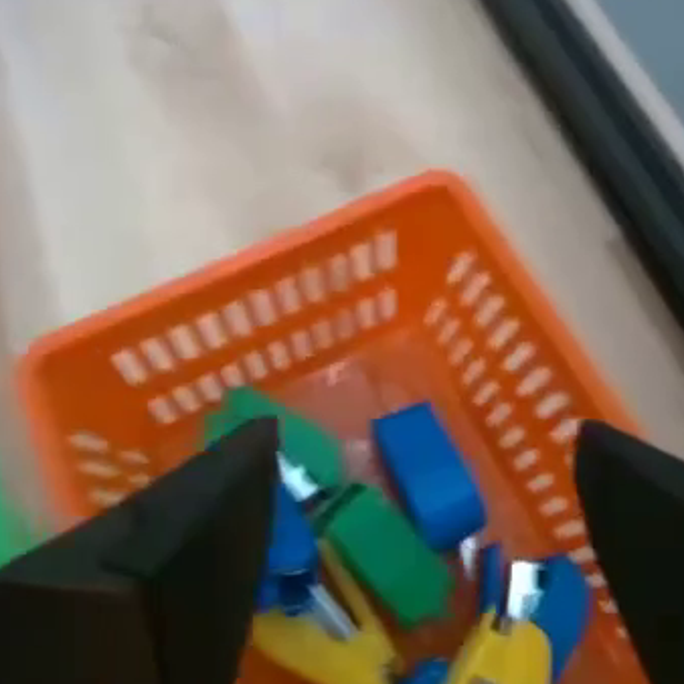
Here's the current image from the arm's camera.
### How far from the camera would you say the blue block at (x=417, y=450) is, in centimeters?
about 17.5 centimeters

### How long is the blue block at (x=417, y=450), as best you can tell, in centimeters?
about 3.7 centimeters

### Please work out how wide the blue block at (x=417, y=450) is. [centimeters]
about 1.8 centimeters

